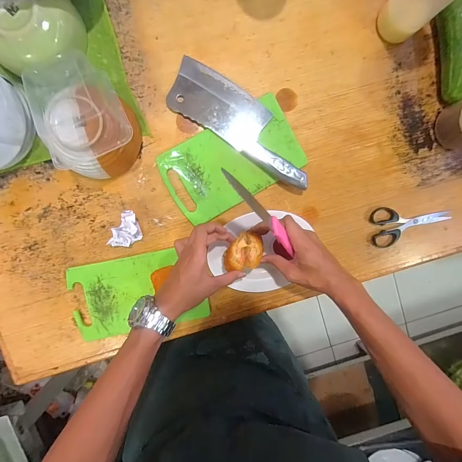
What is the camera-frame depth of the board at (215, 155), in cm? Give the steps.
Edges: (171, 195), (290, 128)
Physical span across the line of sight ≈ 23.9 cm
Span in the image = √((290 − 171)² + (195 − 128)²) = 137 px
Focal length ≈ 260 px
Depth = focal length × physical span ÷ span in the image = 260 × 23.9 ÷ 137 = 45.4 cm
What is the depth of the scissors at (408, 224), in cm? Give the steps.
Edges: (373, 245), (449, 211)
Physical span across the line of sight ≈ 15.5 cm
Span in the image = √((449 − 373)² + (245 − 211)²) = 83 px
Depth = focal length × physical span ÷ span in the image = 260 × 15.5 ÷ 83 = 48.6 cm
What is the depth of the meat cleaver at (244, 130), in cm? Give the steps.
Edges: (170, 89), (307, 177)
Physical span across the line of sight ≈ 27.3 cm
Span in the image = √((307 − 170)² + (177 − 89)²) = 163 px
Depth = focal length × physical span ÷ span in the image = 260 × 27.3 ÷ 163 = 43.5 cm
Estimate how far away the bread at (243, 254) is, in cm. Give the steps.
Edges: (247, 231), (247, 272)
Physical span across the line of sight ≈ 6.5 cm
Span in the image = 272 − 231 = 41 px
Depth = focal length × physical span ÷ span in the image = 260 × 6.5 ÷ 41 = 41.2 cm
